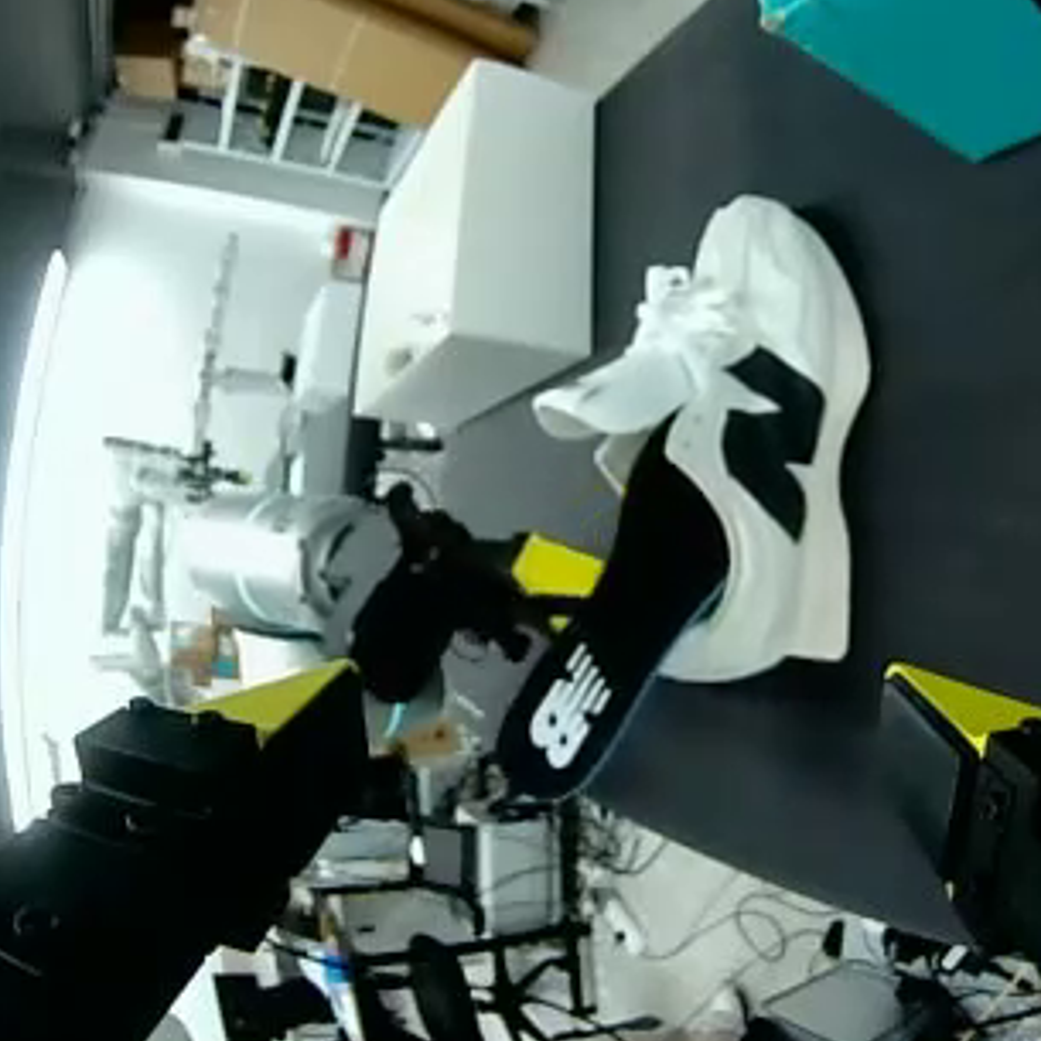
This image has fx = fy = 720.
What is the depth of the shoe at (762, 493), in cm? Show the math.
True span ~ 25.4 cm
Edge pixels: (654, 271), (842, 657)
Span in the image = sqrt((842 - 654)**2 + (657 - 271)**2) = 429 px
Depth = focal length * true span / span in the image = 720 * 25.4 / 429 = 42.6 cm
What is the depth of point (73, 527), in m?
3.553
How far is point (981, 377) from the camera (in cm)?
33.0
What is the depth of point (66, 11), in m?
2.894
